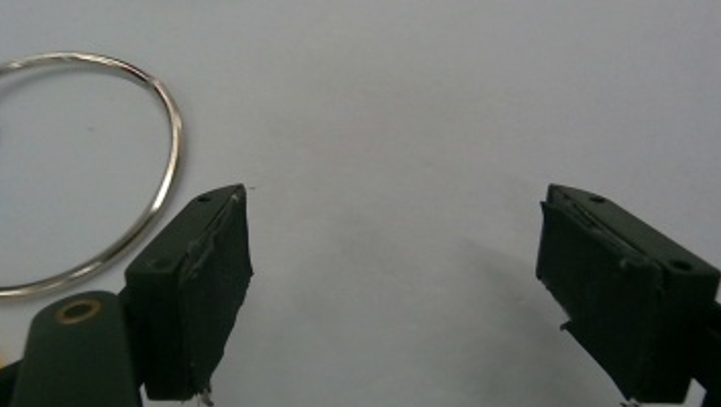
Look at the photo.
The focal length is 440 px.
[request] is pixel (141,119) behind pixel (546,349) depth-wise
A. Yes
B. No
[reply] A
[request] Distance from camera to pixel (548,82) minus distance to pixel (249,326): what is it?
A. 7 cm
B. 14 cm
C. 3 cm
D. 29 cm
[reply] C
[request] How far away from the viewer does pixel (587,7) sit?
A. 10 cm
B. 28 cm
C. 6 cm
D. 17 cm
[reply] D
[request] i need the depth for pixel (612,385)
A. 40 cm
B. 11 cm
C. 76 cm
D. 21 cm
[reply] B
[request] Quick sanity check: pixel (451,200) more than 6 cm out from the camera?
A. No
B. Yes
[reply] B
